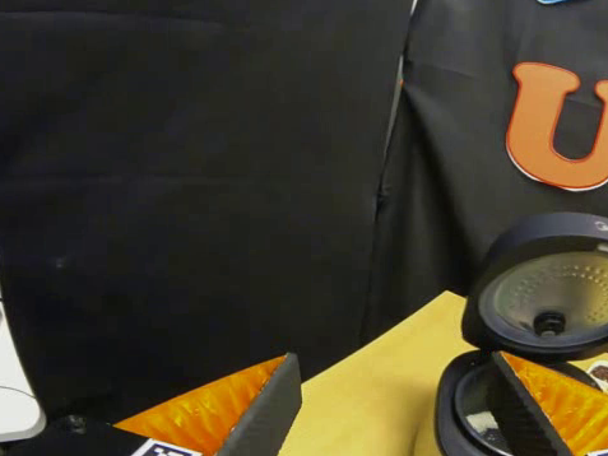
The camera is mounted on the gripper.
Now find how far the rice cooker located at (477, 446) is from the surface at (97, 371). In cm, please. 78.2cm
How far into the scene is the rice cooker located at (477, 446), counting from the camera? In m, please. 0.314m
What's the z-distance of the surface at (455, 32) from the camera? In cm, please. 86.7cm
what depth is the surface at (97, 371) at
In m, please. 0.769m
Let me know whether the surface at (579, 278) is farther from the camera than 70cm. No
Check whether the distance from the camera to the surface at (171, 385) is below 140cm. Yes
